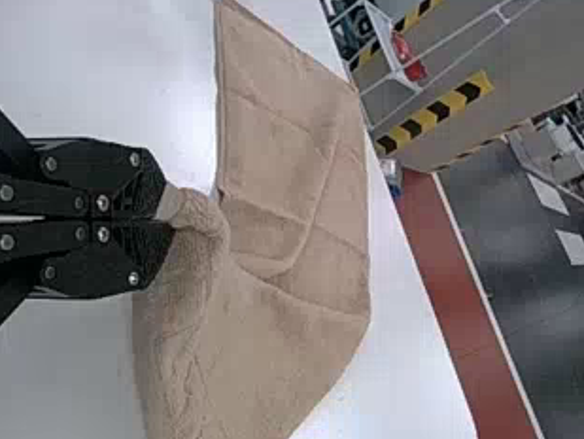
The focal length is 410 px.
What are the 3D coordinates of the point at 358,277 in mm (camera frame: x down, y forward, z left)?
(79, 558, -91)

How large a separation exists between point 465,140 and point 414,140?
1.485 ft

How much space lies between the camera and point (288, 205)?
51.8 centimetres

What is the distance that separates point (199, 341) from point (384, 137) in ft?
7.820

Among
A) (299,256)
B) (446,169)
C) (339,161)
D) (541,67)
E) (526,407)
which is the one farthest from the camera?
(446,169)

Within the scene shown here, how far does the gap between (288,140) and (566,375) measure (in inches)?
157.03

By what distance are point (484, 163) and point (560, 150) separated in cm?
286.2

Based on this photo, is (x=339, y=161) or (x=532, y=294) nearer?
(x=339, y=161)

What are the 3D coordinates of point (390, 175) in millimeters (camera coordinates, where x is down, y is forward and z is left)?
(-258, 2354, -571)

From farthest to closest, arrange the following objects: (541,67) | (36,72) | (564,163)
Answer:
1. (564,163)
2. (541,67)
3. (36,72)

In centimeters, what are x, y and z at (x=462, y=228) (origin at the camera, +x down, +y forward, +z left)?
(6.8, 320.4, -135.7)

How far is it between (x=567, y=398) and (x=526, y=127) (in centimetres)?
467.2

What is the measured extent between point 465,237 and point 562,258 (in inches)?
121.03

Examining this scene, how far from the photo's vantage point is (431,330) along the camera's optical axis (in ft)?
2.062

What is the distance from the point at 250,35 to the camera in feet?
2.072

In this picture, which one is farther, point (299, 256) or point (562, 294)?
point (562, 294)

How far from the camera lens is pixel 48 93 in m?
0.365

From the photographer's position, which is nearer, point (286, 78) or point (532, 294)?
point (286, 78)

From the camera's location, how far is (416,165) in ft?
9.501

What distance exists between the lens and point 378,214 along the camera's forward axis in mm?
667

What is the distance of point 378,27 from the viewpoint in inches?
87.50

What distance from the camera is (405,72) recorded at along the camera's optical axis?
2.244m

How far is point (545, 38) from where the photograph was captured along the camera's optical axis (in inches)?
76.00
